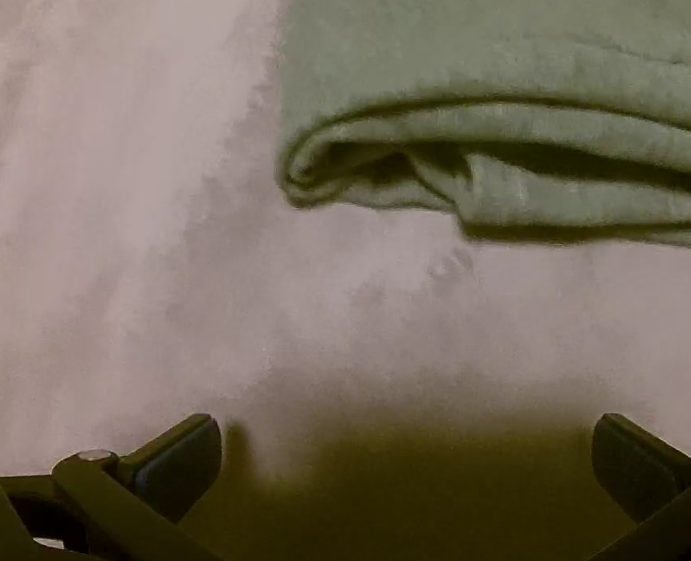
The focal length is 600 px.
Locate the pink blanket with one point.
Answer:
(25, 162)

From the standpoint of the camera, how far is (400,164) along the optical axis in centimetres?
19.1

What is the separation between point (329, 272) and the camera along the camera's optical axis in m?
0.19

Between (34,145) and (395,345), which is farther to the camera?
(34,145)

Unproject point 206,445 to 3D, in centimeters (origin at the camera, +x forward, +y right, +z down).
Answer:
(12.8, -3.1, 3.7)

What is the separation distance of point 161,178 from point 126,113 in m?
0.04

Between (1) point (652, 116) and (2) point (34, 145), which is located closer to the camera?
(1) point (652, 116)

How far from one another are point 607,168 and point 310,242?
0.320ft

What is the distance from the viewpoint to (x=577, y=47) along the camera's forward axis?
0.15 metres

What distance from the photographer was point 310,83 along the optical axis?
0.17m

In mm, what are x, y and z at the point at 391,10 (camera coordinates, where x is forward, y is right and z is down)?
(178, 13, -86)

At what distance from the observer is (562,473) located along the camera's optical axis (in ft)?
0.52

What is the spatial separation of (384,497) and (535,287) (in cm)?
8.2

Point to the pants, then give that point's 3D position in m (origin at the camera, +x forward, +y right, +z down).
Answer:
(603, 50), at (0.150, 0.072, -0.066)

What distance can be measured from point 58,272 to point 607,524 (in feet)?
0.64

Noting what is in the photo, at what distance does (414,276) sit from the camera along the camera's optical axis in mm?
188

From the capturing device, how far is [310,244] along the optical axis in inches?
7.66

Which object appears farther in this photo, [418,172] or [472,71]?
[418,172]

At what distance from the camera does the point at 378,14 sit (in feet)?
0.59
